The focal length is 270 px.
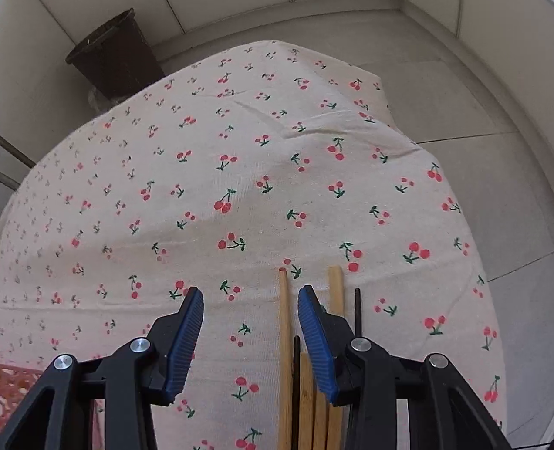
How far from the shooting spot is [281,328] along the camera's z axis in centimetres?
14.3

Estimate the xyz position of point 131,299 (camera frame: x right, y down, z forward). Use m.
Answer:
(-0.105, 0.055, 0.170)

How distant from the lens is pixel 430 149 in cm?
46.7

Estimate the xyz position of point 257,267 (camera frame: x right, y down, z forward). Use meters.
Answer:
(-0.012, 0.026, 0.162)

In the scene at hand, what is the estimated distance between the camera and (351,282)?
0.148 meters

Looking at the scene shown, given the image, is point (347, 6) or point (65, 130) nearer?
point (65, 130)

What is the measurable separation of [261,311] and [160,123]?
0.674 ft

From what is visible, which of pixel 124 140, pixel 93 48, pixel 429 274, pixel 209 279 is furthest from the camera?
pixel 93 48

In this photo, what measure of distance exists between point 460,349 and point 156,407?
0.194m

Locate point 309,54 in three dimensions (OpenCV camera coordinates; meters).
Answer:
(0.040, -0.190, 0.257)

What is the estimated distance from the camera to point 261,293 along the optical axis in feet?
0.510

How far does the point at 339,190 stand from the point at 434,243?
72 mm

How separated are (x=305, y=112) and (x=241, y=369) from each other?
188 mm

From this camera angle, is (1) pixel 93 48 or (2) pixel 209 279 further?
(1) pixel 93 48

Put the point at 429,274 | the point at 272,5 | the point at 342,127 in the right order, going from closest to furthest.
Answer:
the point at 429,274, the point at 342,127, the point at 272,5

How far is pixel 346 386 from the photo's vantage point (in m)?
0.063

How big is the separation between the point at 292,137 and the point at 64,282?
0.241 meters

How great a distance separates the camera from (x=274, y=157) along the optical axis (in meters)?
0.184

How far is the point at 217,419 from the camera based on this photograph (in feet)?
0.416

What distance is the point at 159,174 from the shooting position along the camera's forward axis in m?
0.205

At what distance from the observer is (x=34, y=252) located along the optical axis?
0.691 ft

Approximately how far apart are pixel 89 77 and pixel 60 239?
694 millimetres
